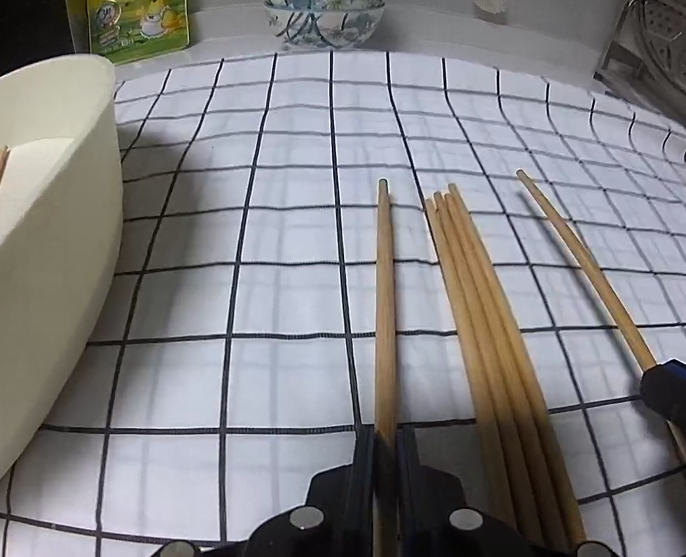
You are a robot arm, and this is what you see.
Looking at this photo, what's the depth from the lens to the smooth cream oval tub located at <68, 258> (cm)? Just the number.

11.8

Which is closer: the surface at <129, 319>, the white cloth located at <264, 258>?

surface at <129, 319>

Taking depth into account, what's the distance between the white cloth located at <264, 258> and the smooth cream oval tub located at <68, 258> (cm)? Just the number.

9.0

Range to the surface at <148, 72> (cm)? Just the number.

36.8

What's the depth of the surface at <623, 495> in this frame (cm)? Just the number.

11.8

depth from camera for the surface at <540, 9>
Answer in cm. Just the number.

41.7

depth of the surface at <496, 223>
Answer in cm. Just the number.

21.5

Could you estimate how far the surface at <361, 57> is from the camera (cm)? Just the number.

32.0

